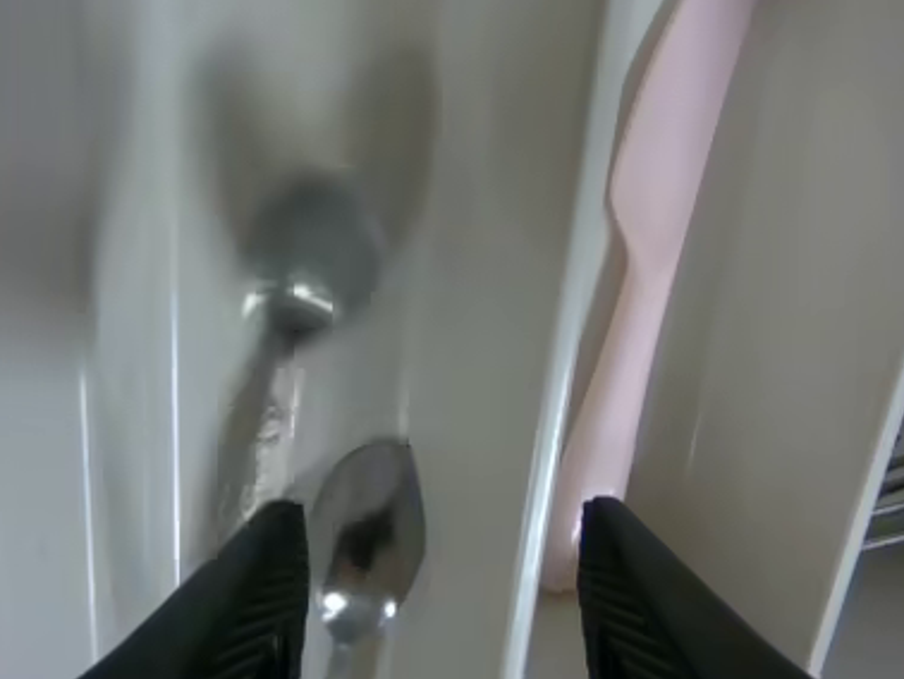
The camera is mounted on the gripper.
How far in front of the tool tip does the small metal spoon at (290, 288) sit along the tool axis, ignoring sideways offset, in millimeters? 75 mm.
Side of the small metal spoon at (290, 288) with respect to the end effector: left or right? Left.
